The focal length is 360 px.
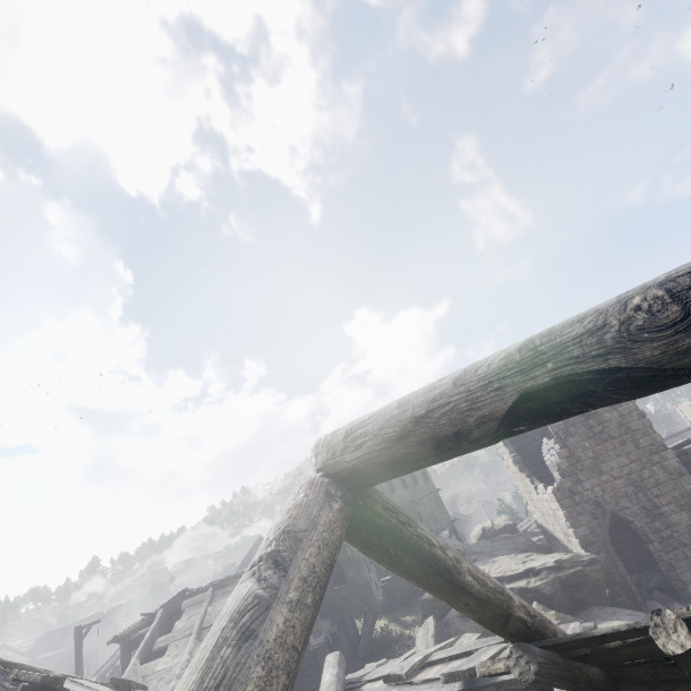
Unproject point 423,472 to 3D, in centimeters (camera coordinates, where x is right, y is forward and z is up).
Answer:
(730, 3398, -1209)

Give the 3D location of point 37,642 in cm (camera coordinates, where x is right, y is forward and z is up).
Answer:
(-5302, 6203, -5145)

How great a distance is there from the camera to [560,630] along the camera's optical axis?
14.0 feet

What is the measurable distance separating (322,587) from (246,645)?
44 cm

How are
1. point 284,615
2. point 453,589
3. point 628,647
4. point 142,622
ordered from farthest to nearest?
point 142,622 → point 628,647 → point 453,589 → point 284,615

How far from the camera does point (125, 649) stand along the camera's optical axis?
53.7 ft

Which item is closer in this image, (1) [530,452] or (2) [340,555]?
(2) [340,555]

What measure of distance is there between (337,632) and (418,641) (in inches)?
323

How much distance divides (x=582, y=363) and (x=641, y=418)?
21957 mm

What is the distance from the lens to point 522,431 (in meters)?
1.92

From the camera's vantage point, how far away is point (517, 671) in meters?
3.30

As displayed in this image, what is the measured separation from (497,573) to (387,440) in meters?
18.9

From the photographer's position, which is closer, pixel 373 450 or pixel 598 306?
pixel 598 306

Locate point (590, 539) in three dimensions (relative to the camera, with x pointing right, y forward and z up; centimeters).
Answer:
(1138, 1673, -906)

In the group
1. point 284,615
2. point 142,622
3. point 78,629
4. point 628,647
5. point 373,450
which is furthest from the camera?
point 78,629

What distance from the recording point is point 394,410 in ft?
7.12

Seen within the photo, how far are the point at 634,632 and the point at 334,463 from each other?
11.0ft

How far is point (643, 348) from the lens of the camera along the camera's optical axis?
145 cm

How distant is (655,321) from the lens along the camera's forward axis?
4.74 ft

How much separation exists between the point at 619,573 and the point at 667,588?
2691 millimetres

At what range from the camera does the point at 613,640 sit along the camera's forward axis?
342cm

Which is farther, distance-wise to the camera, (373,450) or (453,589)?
(453,589)

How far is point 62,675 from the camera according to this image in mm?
7337
